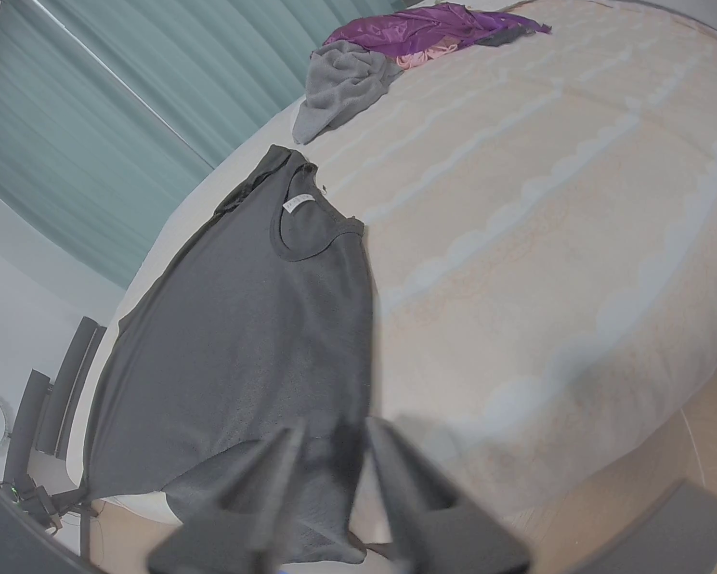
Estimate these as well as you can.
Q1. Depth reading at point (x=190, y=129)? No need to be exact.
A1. ~118 cm

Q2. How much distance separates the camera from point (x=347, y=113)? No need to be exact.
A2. ~34 cm

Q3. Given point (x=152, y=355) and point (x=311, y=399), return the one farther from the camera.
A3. point (x=152, y=355)

